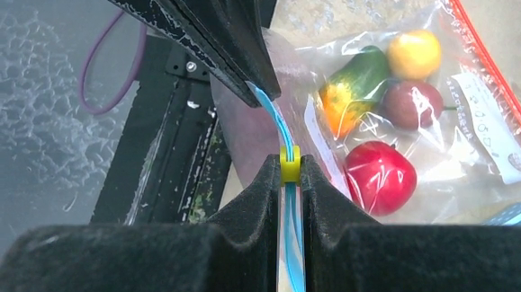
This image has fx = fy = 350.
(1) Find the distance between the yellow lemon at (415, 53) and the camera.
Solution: The camera is 402mm from the yellow lemon at (415, 53).
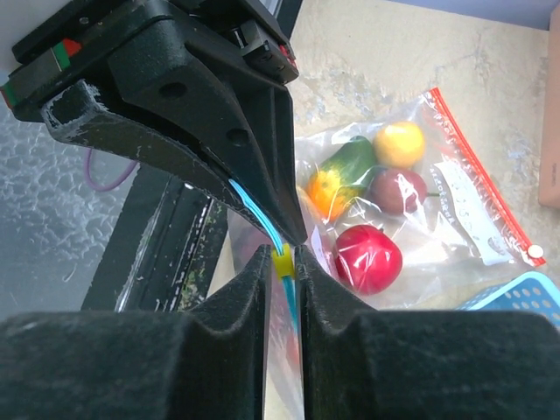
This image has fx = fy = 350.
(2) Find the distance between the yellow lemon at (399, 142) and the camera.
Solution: The camera is 418mm from the yellow lemon at (399, 142).
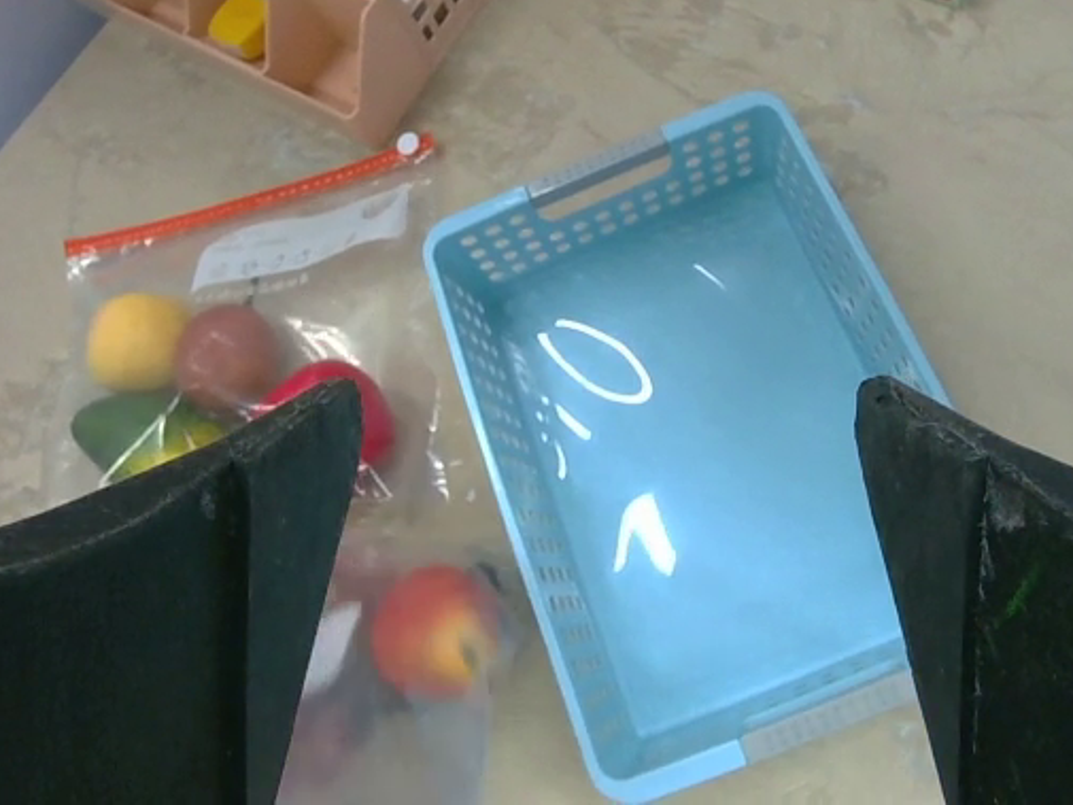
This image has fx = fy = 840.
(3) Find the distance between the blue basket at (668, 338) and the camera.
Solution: The camera is 496mm from the blue basket at (668, 338).
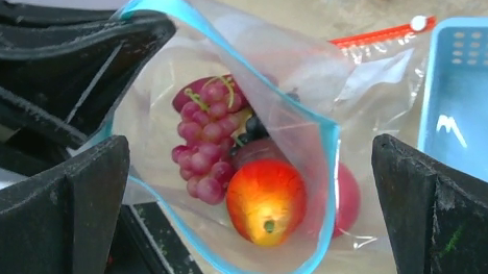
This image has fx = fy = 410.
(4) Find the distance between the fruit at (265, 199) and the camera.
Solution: The camera is 252mm from the fruit at (265, 199).
